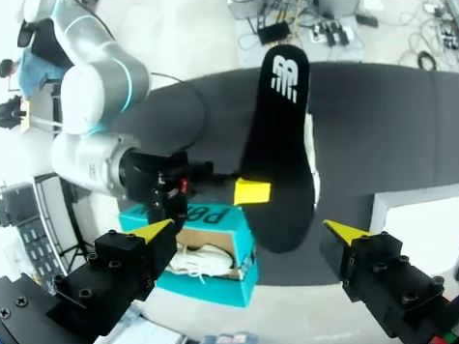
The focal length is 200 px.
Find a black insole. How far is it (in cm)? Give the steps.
Pixel: (273, 158)
Edge pixels: (245, 150), (304, 148)
Size in pixels = sqrt((304 - 245)^2 + (150 - 148)^2) = 59 px
True size: about 6.6 cm
Distance = focal length * true size / size in pixels = 200 * 6.6 / 59 = 22.4 cm
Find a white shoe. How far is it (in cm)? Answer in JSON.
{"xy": [209, 260], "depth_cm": 56.2}
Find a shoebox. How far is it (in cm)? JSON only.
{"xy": [215, 224], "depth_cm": 46.4}
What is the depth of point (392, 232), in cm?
39.6
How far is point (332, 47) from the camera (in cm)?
105.0
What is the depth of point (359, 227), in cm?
51.1
